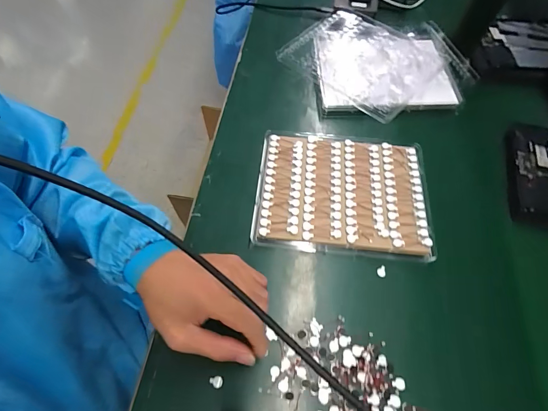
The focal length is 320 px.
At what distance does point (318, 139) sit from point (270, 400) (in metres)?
0.317

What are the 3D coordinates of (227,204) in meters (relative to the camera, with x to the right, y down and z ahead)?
(-0.060, -0.001, 0.401)

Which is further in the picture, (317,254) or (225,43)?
(225,43)

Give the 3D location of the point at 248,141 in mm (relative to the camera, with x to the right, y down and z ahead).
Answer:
(-37, -91, 448)

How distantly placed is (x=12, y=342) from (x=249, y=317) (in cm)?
17.4

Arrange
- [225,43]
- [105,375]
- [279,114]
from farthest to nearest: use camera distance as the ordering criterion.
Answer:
1. [225,43]
2. [279,114]
3. [105,375]

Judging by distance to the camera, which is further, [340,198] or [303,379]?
[340,198]

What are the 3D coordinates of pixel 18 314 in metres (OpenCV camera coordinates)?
(-0.190, 0.081, 0.233)

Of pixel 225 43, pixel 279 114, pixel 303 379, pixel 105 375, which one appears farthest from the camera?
pixel 225 43

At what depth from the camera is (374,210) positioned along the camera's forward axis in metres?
0.381

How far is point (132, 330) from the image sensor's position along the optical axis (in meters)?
0.405

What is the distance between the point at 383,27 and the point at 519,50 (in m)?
0.247

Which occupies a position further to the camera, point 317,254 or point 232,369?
point 317,254

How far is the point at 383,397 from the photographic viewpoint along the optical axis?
0.979 feet

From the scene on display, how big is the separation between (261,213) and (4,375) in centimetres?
25.9

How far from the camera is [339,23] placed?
1.758ft

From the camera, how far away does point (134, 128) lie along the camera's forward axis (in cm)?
141.8

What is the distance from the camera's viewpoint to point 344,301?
1.129 feet

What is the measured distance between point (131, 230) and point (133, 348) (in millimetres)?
196

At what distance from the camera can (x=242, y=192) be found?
0.411 meters

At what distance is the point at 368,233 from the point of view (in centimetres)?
36.5

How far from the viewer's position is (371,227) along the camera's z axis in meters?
0.369

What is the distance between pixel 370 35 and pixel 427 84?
0.427ft
